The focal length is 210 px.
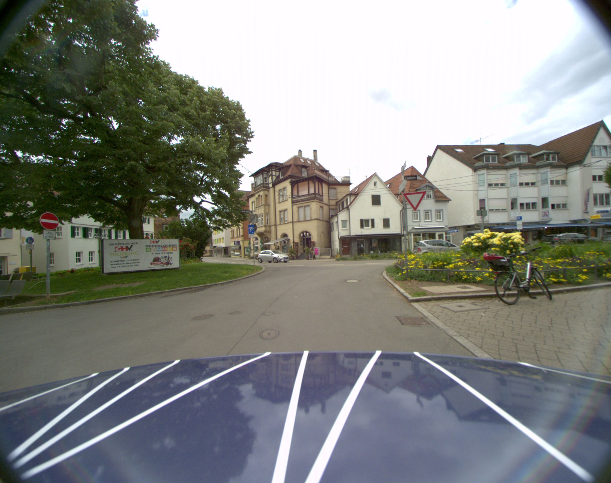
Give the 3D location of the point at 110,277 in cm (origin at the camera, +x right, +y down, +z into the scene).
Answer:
(-1047, 178, 1144)

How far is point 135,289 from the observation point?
8.65 metres

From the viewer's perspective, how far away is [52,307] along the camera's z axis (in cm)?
694

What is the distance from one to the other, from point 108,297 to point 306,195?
2334cm

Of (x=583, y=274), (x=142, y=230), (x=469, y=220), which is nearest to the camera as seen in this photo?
(x=583, y=274)

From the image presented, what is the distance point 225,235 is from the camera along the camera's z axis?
6235cm

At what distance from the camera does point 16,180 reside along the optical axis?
27.8 feet

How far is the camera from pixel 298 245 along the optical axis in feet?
97.3

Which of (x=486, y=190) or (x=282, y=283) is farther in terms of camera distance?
(x=486, y=190)

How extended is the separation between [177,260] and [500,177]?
35.9 metres

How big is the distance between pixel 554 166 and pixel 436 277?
114ft

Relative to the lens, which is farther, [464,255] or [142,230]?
[142,230]

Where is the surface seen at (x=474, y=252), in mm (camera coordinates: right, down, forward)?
(7283, 380, 9311)

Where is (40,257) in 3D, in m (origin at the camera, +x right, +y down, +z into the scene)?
(-26.35, 1.36, 21.28)

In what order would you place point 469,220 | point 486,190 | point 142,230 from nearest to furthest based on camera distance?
point 142,230, point 486,190, point 469,220

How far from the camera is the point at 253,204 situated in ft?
134

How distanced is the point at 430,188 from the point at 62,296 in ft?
106

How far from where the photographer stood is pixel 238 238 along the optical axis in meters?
49.7

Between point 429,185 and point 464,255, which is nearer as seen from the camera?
point 464,255

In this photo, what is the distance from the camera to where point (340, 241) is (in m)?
26.4

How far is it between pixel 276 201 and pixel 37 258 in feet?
87.0

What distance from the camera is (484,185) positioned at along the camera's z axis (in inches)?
1020

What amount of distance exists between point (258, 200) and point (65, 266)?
23.4 meters
